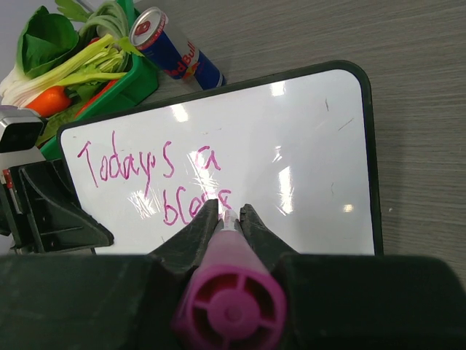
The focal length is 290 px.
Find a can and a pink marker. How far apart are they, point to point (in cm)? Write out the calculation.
Can: at (162, 43), depth ≈ 31.9 cm
Pink marker: at (231, 308), depth ≈ 5.1 cm
Gap in the image plane ≈ 18.9 cm
Depth gap = 31.9 − 5.1 = 26.8 cm
Total distance = √(gap in the image plane² + depth gap²) = √(18.9² + 26.8²) = 32.8 cm
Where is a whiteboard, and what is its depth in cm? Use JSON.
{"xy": [279, 146], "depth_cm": 20.7}
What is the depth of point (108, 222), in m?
0.301
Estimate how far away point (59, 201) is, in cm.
30.4
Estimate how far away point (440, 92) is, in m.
0.267
